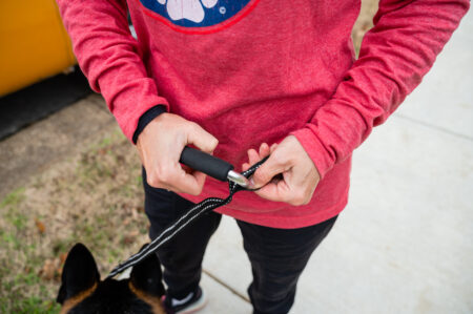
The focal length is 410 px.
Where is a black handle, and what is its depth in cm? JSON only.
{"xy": [205, 163], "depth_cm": 57.1}
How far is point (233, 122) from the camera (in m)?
0.655
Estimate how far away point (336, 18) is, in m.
0.602
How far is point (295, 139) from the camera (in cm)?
59.2
